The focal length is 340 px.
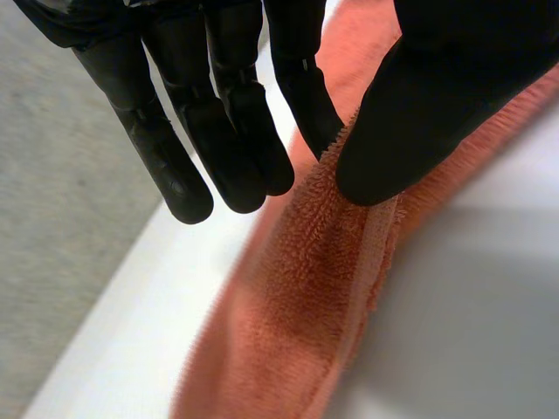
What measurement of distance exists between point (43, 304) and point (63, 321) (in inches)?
1.31

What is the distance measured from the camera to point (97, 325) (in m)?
0.399

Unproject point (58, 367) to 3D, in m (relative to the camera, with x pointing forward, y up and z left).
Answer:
(0.424, -0.193, 0.277)

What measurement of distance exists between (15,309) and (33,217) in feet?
0.369

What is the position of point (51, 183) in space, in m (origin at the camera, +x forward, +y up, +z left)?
(0.426, 0.036, 0.287)

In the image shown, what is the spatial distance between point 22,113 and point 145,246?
8.47 inches

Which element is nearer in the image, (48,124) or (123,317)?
(123,317)

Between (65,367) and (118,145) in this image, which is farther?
(118,145)

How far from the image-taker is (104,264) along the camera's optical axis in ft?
1.516

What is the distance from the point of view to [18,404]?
416mm

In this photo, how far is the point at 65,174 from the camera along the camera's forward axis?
17.10 inches

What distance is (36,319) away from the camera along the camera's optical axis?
42.3 centimetres

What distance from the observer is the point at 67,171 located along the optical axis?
436 mm

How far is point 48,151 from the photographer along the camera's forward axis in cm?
42.4

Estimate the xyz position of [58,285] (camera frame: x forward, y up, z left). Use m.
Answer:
(0.434, -0.093, 0.284)

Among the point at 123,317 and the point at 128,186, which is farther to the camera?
the point at 128,186

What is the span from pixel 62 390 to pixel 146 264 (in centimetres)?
15.7

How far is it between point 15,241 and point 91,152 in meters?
0.140

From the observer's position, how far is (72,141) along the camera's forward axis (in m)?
0.437

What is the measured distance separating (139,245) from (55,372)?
0.182m

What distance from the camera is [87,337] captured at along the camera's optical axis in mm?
400
